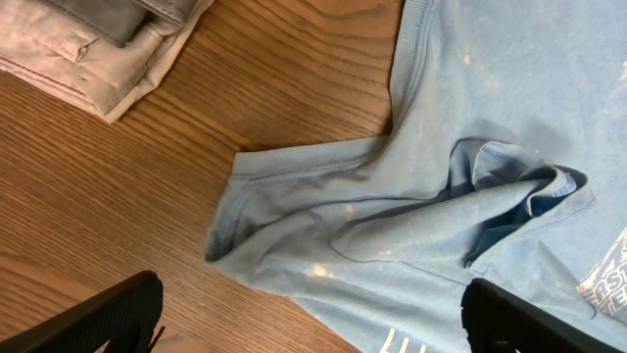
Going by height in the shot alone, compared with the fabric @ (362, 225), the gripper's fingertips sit lower.
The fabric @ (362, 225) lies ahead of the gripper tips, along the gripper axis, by 112 mm.
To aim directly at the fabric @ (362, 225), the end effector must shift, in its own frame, down.
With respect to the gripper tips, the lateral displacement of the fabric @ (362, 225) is 34 mm right.
